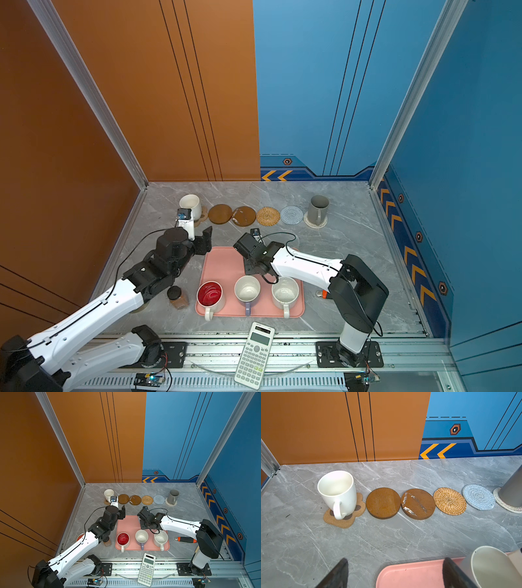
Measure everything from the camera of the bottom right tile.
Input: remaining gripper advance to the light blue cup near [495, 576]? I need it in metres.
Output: Around 0.087m
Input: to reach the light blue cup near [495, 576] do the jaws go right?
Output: Yes
